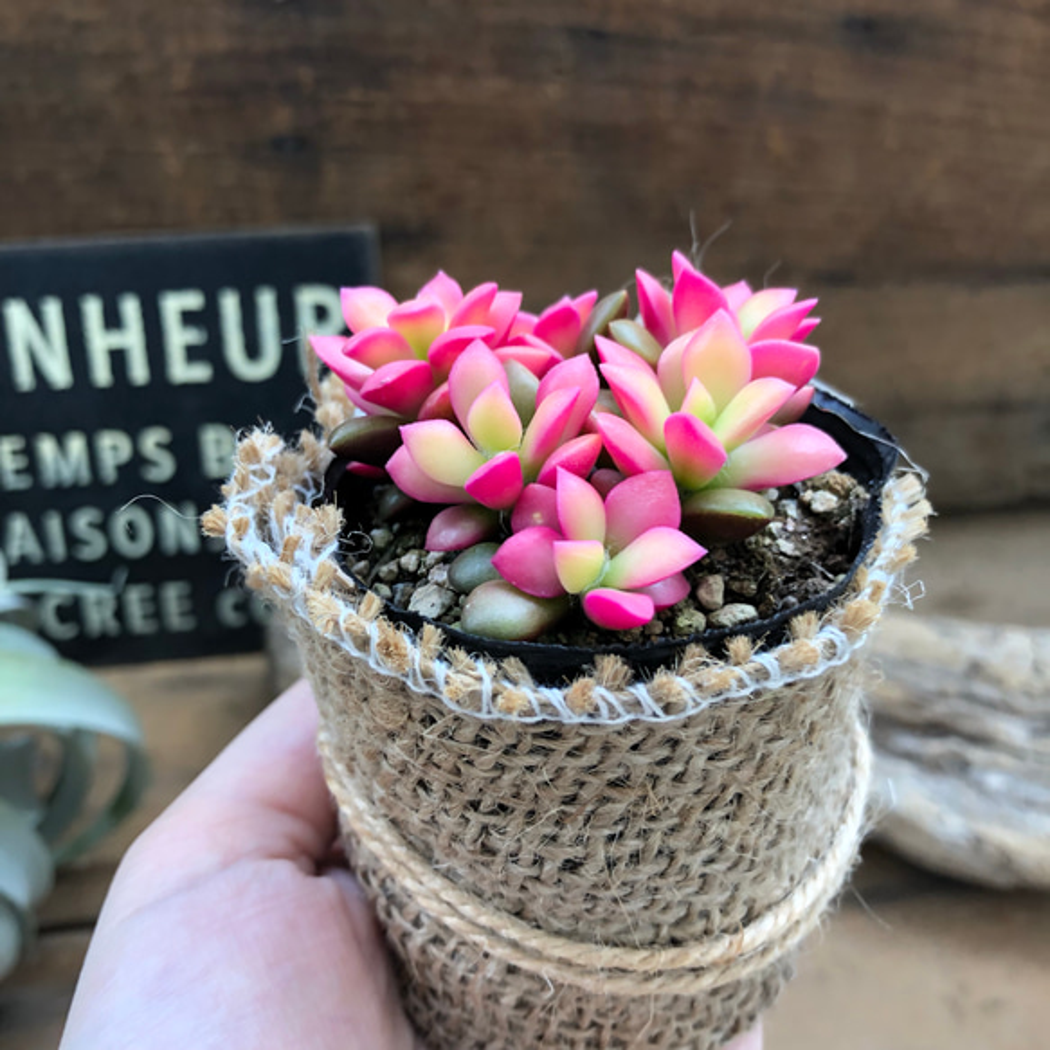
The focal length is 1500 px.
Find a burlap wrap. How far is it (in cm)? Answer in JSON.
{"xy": [573, 795], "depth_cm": 18.8}
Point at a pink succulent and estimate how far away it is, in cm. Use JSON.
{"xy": [714, 411], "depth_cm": 18.4}
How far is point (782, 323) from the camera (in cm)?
19.8
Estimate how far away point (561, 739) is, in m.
0.18
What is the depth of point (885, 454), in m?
0.20
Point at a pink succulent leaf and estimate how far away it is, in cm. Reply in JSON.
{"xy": [782, 458], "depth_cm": 18.1}
